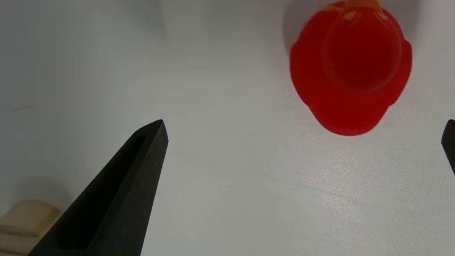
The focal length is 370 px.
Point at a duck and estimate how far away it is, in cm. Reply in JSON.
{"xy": [350, 67], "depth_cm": 11.8}
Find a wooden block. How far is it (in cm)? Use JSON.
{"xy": [17, 235], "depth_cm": 16.7}
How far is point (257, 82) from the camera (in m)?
0.161
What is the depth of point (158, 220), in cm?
18.9
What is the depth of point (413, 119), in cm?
16.8
